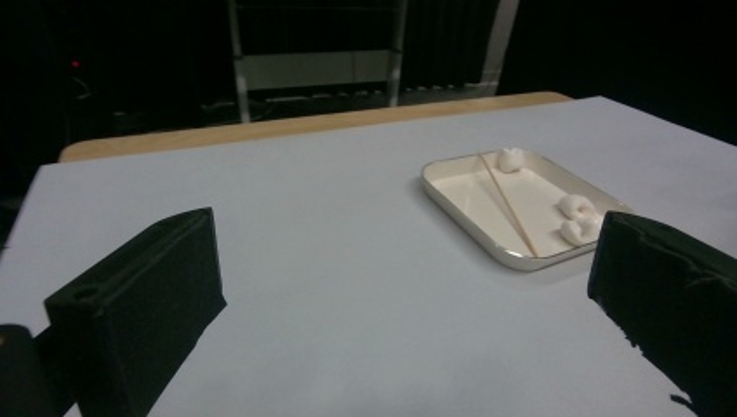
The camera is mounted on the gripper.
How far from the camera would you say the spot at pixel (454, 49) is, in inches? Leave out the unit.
89.0
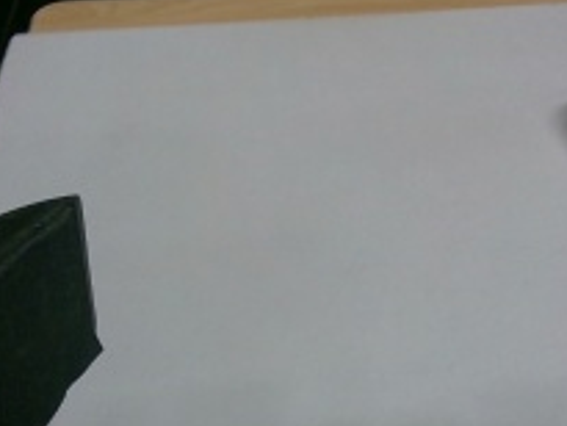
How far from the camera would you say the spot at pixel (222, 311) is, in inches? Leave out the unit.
9.7
